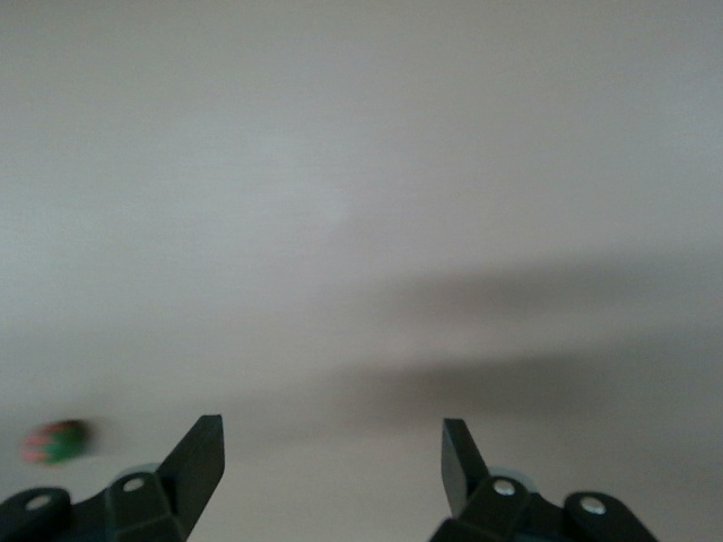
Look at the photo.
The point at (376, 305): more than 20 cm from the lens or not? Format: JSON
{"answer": true}

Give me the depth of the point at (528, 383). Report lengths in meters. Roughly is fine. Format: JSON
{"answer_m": 0.28}

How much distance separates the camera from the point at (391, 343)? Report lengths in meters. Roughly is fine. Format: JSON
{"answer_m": 0.29}

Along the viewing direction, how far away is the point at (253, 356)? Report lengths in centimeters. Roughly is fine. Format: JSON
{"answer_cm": 30}

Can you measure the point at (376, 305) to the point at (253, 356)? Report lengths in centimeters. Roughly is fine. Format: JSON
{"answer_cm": 9}

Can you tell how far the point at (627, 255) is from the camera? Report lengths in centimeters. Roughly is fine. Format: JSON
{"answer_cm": 27}

